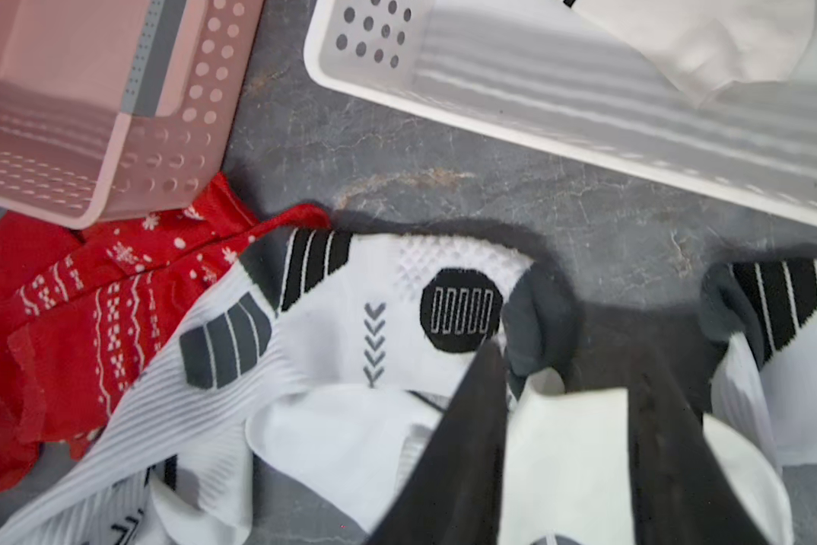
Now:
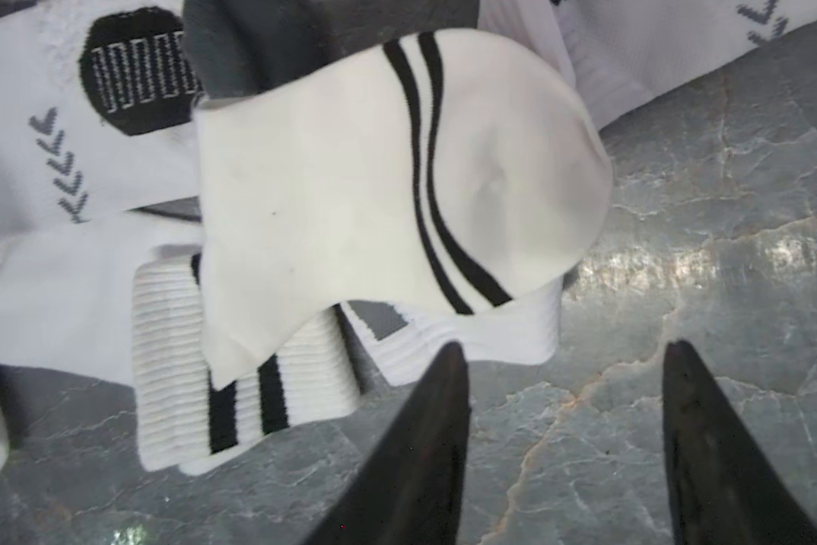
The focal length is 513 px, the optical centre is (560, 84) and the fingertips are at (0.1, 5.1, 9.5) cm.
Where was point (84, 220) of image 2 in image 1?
[375, 387]
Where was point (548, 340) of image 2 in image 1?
out of view
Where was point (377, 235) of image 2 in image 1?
[605, 500]
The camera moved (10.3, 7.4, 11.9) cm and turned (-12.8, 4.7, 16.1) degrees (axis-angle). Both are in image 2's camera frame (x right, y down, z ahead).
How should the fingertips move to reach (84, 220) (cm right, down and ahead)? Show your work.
Match in image 1: (375, 387)
Lens distortion: small
Corrected for the turn = (375, 387) rotated by (12.8, -4.7, -16.1) degrees = (419, 295)
Shift in x = 419 - 84 = 335 px
Pixels from centre = 419 - 560 = -141 px
Depth = (focal length × move right - pixels from centre × move ahead) / shift = (513 × 10.3 - (-141) × 11.9) / 335 = (5283.9 - (-1677.9)) / 335 = 6961.8 / 335 = 20.8 cm
Right of the camera ≈ -19.4 cm
Down from the camera ≈ 5.2 cm
Offset = (right, down, depth) - fingertips = (-19.4, 5.2, 20.8) - (0.1, 5.1, 9.5) = (-19.5, 0.1, 11.3) cm
Would closing now pinch that exact spot? no
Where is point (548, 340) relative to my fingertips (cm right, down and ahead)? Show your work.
Match in image 1: out of view, so can't triangulate
Depth by eye ≈ 17.3 cm
Right of the camera ≈ -0.4 cm
Down from the camera ≈ 8.1 cm
Offset = (right, down, depth) - fingertips = (-0.4, 8.1, 17.3) - (0.1, 5.1, 9.5) = (-0.5, 3.0, 7.8) cm
Would closing now pinch that exact spot? no
